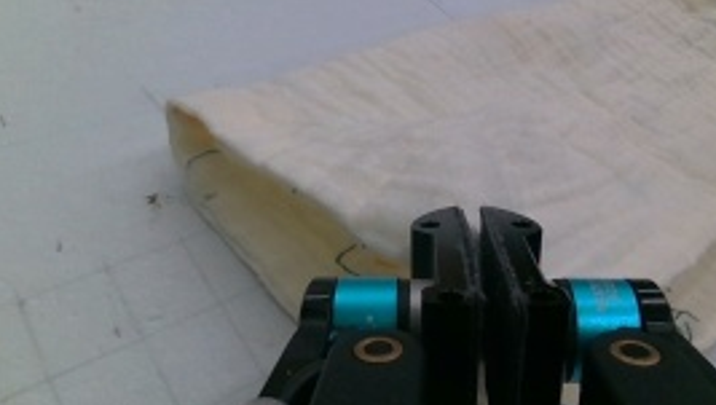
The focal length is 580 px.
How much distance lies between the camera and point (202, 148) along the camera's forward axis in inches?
6.88

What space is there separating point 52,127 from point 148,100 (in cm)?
3.1

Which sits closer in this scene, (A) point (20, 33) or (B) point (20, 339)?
(B) point (20, 339)

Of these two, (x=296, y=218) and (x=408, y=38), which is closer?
(x=296, y=218)

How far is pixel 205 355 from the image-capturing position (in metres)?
0.140

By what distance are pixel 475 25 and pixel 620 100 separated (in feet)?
0.225

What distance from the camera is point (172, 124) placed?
18.0 cm

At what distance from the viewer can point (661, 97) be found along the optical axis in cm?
24.0

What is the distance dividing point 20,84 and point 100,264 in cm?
8.5

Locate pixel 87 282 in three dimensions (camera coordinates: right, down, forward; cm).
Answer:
(-6.7, 2.0, 15.1)

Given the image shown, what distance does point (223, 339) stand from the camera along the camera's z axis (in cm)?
14.3

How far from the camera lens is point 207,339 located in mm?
143

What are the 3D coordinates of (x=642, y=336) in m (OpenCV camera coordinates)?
(0.036, 0.017, 0.069)

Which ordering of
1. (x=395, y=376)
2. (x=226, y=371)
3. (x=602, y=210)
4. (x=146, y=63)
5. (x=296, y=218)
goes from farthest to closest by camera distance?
(x=146, y=63) → (x=602, y=210) → (x=296, y=218) → (x=226, y=371) → (x=395, y=376)

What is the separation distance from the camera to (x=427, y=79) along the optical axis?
0.222 m

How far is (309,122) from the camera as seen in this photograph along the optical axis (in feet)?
0.634

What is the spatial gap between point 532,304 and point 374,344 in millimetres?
21

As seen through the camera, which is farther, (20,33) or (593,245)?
(20,33)

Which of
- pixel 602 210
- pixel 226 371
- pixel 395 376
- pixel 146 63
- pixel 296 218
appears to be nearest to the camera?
pixel 395 376

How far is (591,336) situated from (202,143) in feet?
0.427

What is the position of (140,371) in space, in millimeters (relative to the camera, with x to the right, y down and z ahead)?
(-49, 39, 135)

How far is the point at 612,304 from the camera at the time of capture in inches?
3.02

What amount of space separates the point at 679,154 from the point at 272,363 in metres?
0.171
